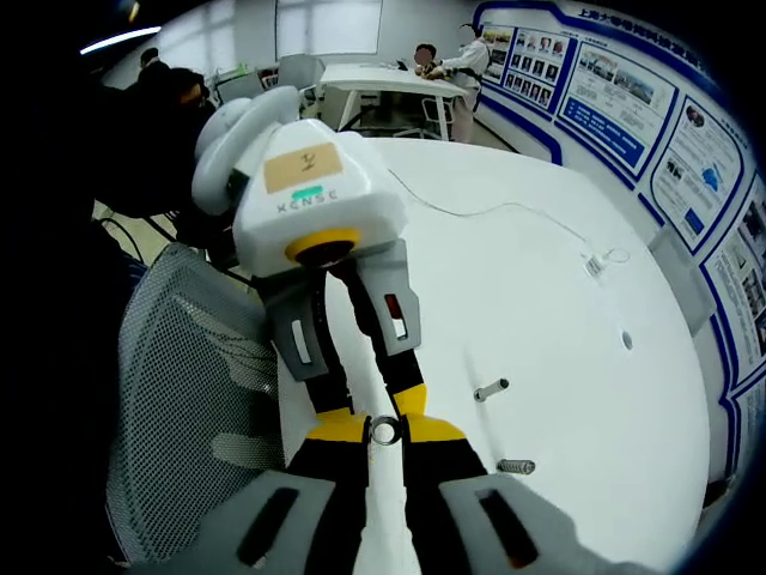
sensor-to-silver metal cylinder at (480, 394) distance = 251 millimeters
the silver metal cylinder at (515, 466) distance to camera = 187 millimeters
